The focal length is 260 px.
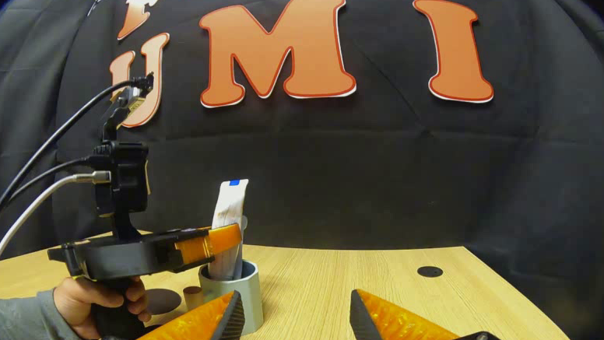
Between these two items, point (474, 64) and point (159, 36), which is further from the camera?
point (159, 36)

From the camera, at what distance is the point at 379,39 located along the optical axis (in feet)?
1.447

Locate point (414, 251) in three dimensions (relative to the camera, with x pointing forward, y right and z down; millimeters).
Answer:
(522, 272, 215)

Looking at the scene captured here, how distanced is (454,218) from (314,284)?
356mm

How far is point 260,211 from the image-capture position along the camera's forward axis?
0.597 metres

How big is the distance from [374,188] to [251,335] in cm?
40.1

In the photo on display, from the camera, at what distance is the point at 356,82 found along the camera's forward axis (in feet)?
1.554

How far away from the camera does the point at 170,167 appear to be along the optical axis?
63.8cm

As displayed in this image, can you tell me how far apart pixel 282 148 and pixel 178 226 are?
0.437m

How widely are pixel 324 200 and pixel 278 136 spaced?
0.628ft

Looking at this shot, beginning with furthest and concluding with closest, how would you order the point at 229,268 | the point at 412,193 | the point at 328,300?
the point at 412,193
the point at 328,300
the point at 229,268

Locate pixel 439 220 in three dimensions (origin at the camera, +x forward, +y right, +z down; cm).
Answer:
(49.8, 31.6, 12.5)

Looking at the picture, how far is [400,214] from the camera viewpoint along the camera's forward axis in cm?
51.9

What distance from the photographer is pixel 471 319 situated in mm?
246

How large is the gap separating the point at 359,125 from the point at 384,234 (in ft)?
0.936

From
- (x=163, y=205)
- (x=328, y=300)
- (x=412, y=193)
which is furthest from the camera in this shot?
(x=163, y=205)

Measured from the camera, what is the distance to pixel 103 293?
147 mm

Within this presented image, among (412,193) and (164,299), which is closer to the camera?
(164,299)

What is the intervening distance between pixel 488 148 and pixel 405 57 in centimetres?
28.3

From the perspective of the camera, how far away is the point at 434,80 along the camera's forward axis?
0.432 m

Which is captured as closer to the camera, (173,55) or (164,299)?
(164,299)

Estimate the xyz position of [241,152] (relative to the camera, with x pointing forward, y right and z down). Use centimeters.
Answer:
(57.5, -14.2, -4.7)

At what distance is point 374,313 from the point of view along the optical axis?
0.335 feet
